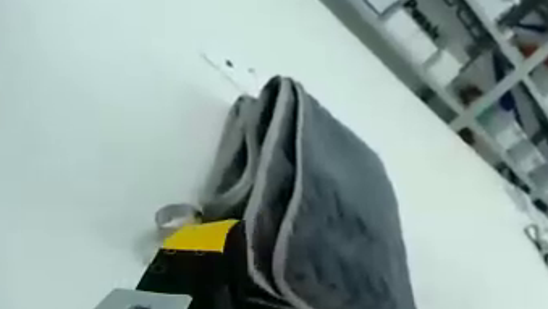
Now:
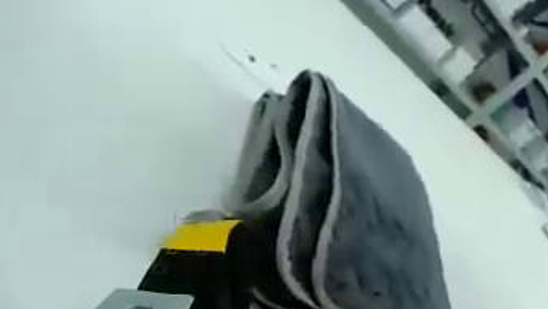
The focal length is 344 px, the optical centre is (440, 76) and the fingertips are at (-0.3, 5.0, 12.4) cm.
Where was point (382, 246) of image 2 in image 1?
[339, 241]
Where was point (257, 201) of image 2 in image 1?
[222, 197]
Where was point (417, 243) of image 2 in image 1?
[378, 239]
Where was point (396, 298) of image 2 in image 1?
[353, 290]
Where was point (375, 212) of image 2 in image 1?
[336, 209]
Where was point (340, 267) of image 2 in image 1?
[299, 260]
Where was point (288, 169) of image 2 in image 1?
[253, 168]
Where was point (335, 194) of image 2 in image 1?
[296, 192]
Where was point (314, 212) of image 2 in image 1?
[276, 208]
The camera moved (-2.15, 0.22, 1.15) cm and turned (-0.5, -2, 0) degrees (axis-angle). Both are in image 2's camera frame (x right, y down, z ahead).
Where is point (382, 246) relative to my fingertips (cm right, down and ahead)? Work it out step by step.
In image 1: (339, 241)
Lens distortion: too large to triangulate
Depth by eye ≈ 19.0 cm
Right of the camera ≈ -3.6 cm
Down from the camera ≈ 10.4 cm
Offset = (right, down, depth) − fingertips = (-3.6, 10.4, 19.0) − (-0.3, 5.0, 12.4) = (-3.3, 5.4, 6.6) cm
Would the fingertips close on that exact spot? no
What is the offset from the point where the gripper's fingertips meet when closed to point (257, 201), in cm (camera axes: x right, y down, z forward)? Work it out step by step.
In image 1: (222, 197)
Lens distortion: too large to triangulate
Depth by eye ≈ 14.2 cm
Right of the camera ≈ -8.9 cm
Down from the camera ≈ 6.1 cm
Offset = (right, down, depth) − fingertips = (-8.9, 6.1, 14.2) − (-0.3, 5.0, 12.4) = (-8.6, 1.1, 1.8) cm
Would the fingertips close on that exact spot? no
